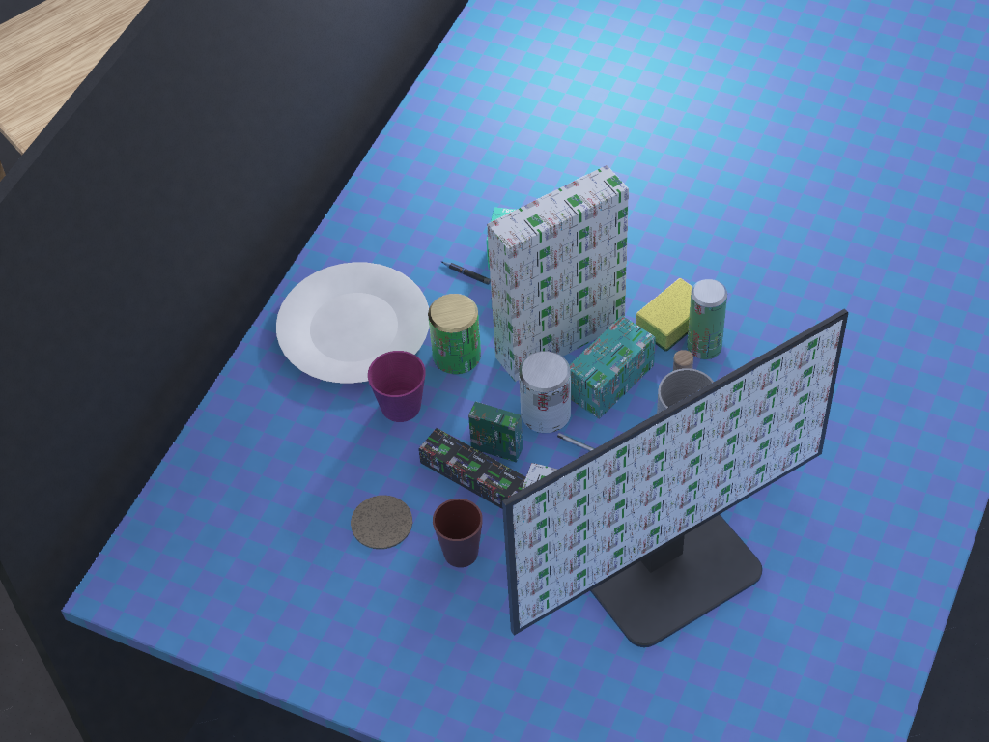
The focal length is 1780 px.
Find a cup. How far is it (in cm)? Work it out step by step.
Position in the image: (398, 384)
Edges: (396, 351), (396, 421)
Size in the image = 421 - 351 = 70 px
True size ≈ 10.4 cm
Depth = focal length × true size / size in the image = 1780 × 10.4 / 70 = 264.5 cm
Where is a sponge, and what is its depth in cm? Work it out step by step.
Position in the image: (667, 315)
Edges: (657, 296), (687, 332)
Size in the image = √((687 - 657)² + (332 - 296)²) = 47 px
True size ≈ 7.2 cm
Depth = focal length × true size / size in the image = 1780 × 7.2 / 47 = 272.7 cm
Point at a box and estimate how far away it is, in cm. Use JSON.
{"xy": [559, 269], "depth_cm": 253.7}
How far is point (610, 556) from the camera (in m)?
2.329
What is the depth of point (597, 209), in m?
2.486
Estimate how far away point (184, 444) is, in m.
2.634
